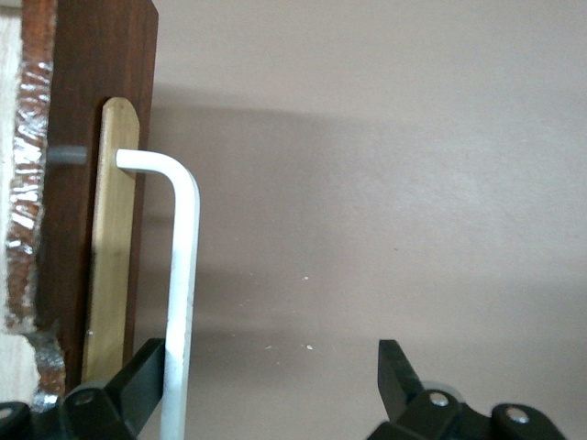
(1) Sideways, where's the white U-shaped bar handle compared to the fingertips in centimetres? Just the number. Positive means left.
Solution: 6
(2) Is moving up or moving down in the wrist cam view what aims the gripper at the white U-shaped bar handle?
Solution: up
